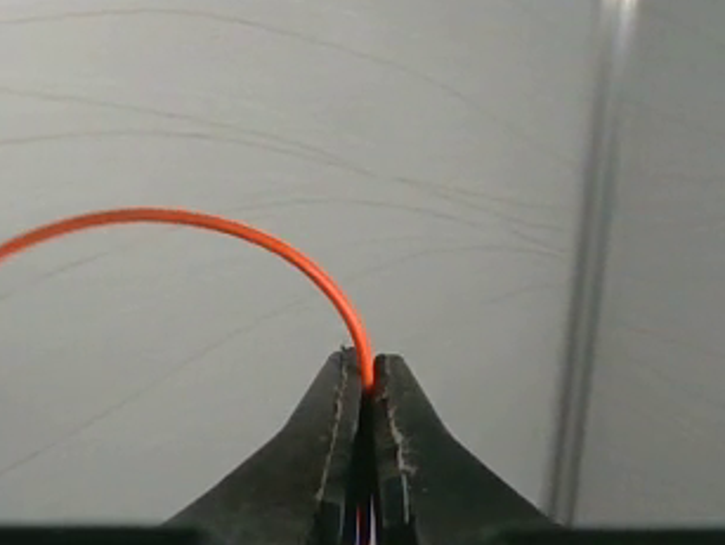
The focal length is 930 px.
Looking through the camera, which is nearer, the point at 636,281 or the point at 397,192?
the point at 397,192

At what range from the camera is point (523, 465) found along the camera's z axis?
1033 mm

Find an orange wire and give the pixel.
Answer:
[161, 213]

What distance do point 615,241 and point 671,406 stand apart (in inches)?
7.23

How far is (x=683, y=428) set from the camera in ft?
3.17

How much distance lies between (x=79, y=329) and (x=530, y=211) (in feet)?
1.54

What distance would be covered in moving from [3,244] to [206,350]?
0.18 m

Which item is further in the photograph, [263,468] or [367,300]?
[367,300]

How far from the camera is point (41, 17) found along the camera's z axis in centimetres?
55.5

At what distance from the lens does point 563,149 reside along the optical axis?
0.93 metres

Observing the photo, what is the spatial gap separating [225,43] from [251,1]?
36 millimetres

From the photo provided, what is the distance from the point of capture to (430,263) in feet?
2.74

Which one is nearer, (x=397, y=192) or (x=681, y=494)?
(x=397, y=192)

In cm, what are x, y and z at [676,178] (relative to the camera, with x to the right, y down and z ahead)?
(31.4, -9.5, 91.9)

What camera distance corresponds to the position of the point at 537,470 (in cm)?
105.6

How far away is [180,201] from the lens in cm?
64.8

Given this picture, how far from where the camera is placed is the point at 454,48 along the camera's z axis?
78.8 centimetres

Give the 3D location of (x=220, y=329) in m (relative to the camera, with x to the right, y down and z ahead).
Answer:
(-0.107, 0.042, 0.700)
